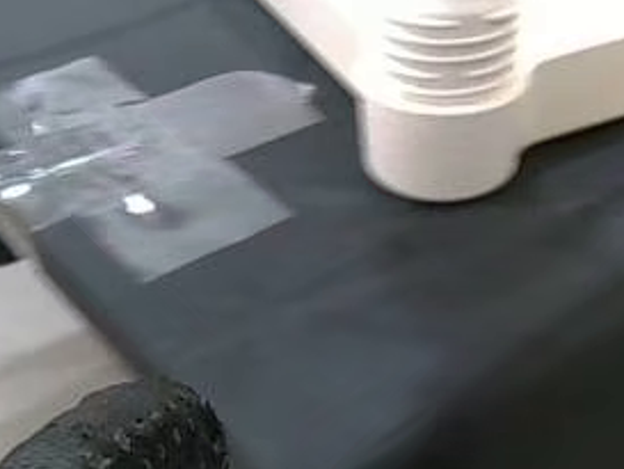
> I'd like the distance from the camera to the point at <60, 456>. Round it.
3 inches.
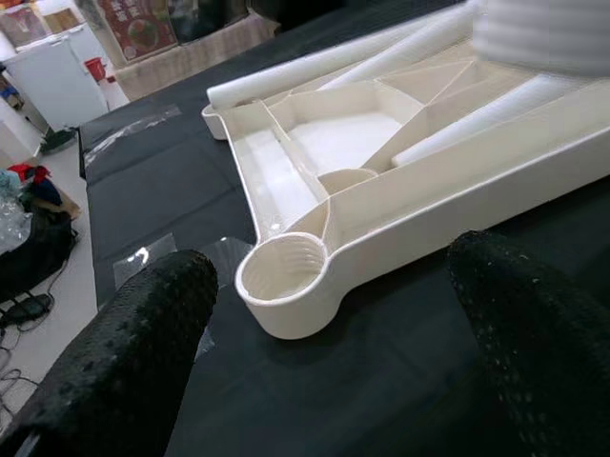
> I'd like the distance from the camera to the point at <284, 369>. Round it.
8 inches.
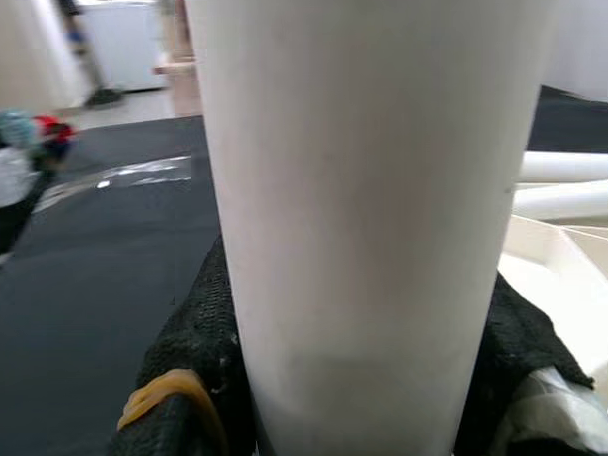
> I'd like the distance from the camera to the point at <28, 240>. Round it.
14 inches.
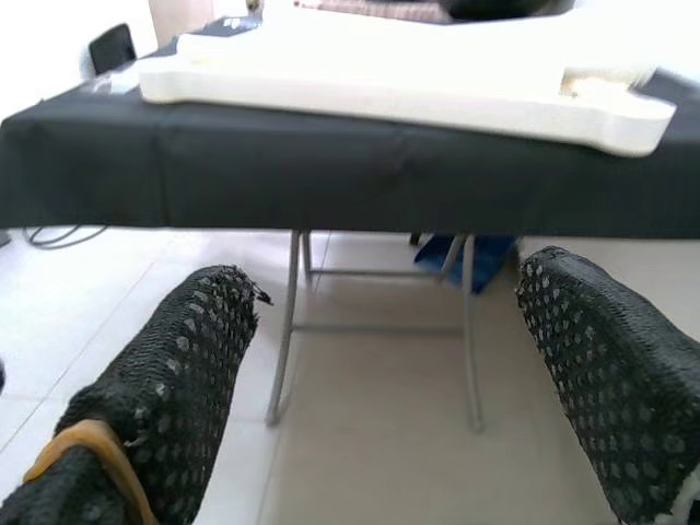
> I'd like the distance from the camera to the point at <255, 26>. Round it.
36 inches.
